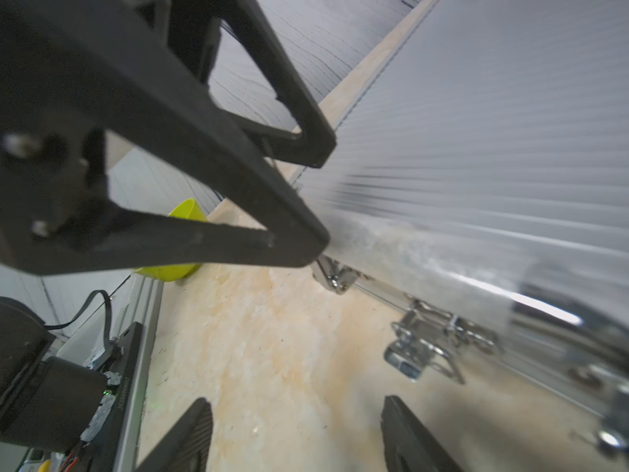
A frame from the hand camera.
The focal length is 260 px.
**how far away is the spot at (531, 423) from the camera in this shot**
8.4 cm.

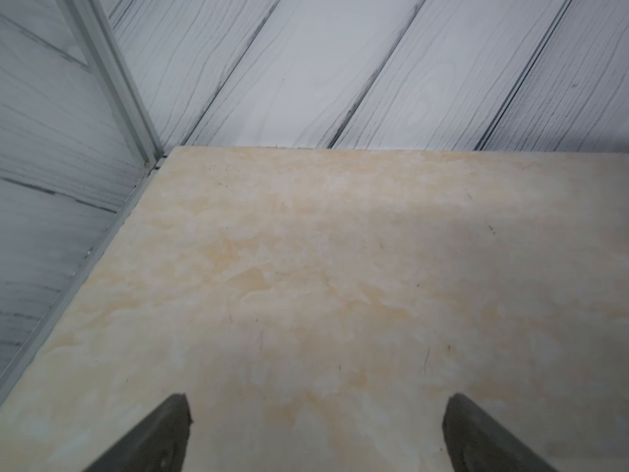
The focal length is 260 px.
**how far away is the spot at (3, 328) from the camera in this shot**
22.7 cm.

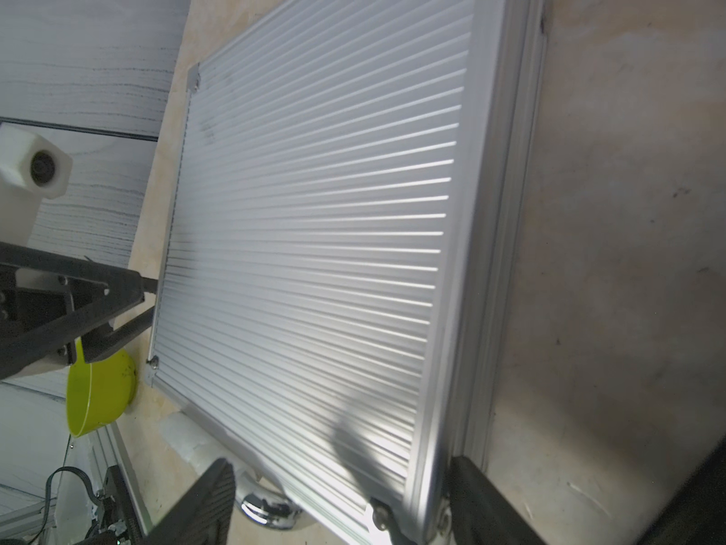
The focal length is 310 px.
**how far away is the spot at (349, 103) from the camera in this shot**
12.3 cm.

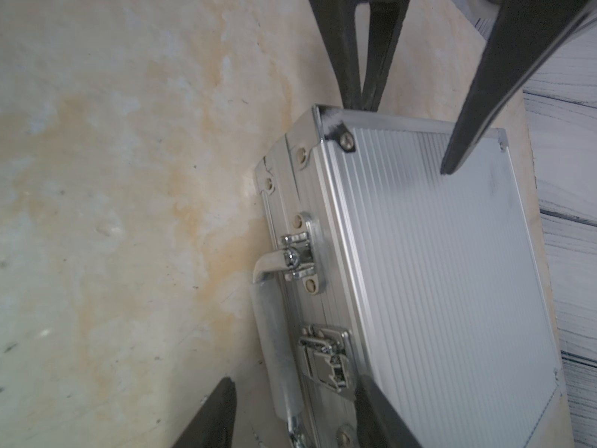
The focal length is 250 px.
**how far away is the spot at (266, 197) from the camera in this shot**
14.2 cm.

